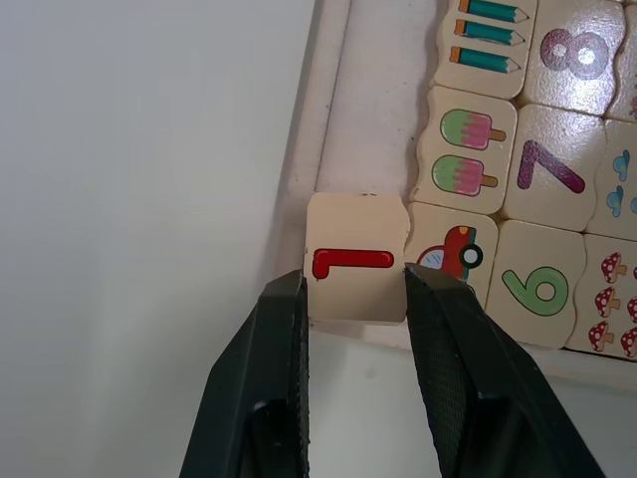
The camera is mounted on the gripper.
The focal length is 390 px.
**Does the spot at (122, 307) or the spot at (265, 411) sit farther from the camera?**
The spot at (122, 307)

